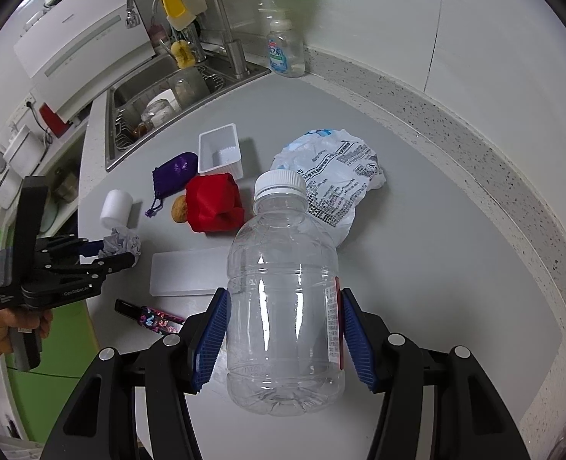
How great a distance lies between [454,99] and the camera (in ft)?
0.669

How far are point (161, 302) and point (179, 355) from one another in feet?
0.609

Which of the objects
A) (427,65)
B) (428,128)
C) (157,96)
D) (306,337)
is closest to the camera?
(306,337)

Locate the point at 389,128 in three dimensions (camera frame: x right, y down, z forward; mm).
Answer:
(156, -150, 295)

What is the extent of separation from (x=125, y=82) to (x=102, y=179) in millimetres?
724

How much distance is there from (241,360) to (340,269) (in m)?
0.147

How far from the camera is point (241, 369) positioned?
3.42 inches

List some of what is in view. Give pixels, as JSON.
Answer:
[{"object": "clear empty bottle", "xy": [282, 302]}]

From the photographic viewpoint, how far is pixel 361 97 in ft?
1.101

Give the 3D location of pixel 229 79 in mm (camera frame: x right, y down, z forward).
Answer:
(-122, -345, 445)

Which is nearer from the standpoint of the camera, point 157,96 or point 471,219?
point 471,219

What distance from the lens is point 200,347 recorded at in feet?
0.235

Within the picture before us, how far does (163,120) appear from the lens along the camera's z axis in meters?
0.435

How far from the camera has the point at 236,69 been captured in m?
0.416

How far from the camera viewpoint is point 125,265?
21.5 centimetres

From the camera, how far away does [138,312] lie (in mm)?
200

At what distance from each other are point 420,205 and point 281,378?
0.237 metres

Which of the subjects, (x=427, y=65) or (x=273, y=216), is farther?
(x=427, y=65)
